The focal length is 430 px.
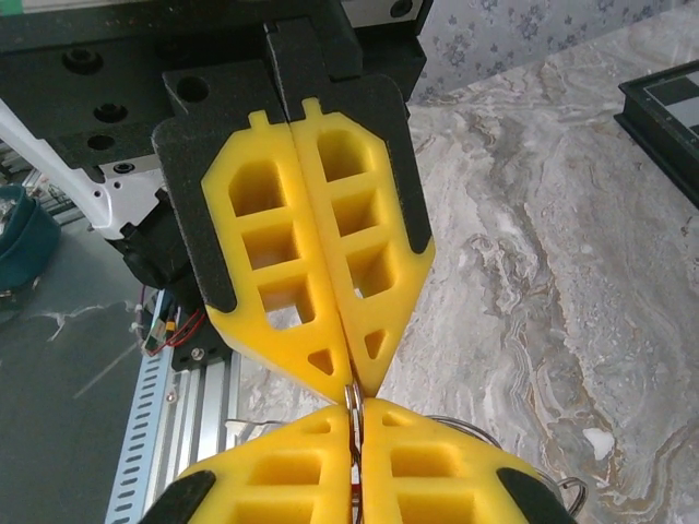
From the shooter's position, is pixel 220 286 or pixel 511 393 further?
pixel 511 393

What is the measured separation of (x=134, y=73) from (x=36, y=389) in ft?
1.952

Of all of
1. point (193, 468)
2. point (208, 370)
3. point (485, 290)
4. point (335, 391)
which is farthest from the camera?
point (208, 370)

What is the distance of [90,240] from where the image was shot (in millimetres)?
711

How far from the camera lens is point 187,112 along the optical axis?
0.265 ft

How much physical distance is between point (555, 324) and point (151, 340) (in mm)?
432

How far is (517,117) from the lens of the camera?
1.839ft

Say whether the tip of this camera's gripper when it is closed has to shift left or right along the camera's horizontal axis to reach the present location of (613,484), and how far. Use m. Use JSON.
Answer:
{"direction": "right", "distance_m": 0.175}

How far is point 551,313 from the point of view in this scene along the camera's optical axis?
14.74 inches

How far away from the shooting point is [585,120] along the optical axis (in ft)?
1.692

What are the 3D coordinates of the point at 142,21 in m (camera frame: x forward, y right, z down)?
(0.081, -0.040, -0.046)

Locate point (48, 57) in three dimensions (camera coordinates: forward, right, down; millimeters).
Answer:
(76, -55, -37)

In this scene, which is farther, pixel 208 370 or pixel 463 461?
pixel 208 370

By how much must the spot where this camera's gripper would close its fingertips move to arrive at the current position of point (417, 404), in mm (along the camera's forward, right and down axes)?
(268, 56, 85)

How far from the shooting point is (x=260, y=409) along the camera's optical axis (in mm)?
407

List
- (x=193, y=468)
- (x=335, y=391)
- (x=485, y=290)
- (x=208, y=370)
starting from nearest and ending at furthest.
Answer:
1. (x=193, y=468)
2. (x=335, y=391)
3. (x=485, y=290)
4. (x=208, y=370)

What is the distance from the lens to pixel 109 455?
0.430m

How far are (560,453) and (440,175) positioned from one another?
13.46 inches

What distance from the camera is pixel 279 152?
8.4cm

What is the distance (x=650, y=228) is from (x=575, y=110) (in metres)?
0.212

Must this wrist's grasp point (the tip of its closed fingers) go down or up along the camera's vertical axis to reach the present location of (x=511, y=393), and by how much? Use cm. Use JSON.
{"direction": "down", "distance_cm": 7.0}

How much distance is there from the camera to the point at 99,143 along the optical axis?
0.106 meters

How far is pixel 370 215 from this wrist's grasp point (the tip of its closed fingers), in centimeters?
4.6

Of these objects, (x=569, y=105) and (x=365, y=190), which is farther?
(x=569, y=105)

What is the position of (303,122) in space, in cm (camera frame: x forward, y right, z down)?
(8.6, -1.0, -2.8)

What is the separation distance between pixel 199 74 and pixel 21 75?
32 mm

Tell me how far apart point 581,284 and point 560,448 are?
148mm
